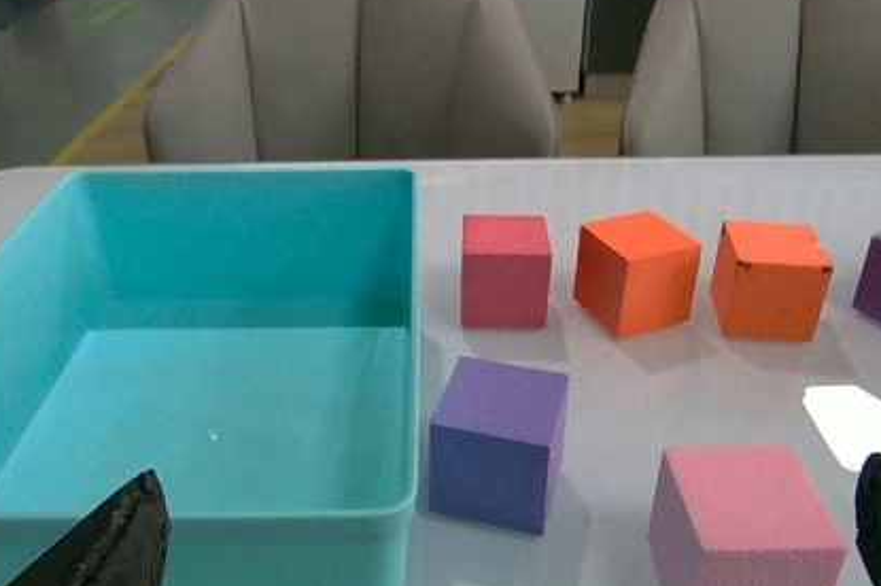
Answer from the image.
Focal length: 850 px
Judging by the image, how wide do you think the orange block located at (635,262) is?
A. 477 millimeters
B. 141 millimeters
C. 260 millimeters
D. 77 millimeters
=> D. 77 millimeters
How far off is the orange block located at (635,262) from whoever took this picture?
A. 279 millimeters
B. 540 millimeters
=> B. 540 millimeters
